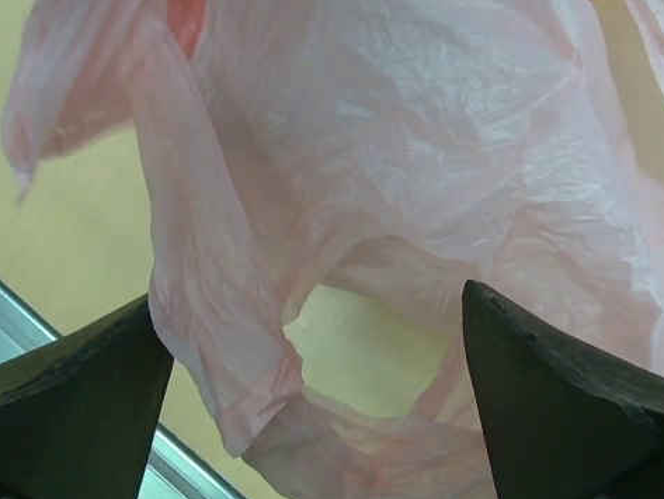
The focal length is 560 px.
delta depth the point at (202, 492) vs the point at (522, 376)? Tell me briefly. Depth difference is 19 cm.
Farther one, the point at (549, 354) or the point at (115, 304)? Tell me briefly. Looks like the point at (115, 304).
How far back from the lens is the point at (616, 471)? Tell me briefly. I'd estimate 7 cm.
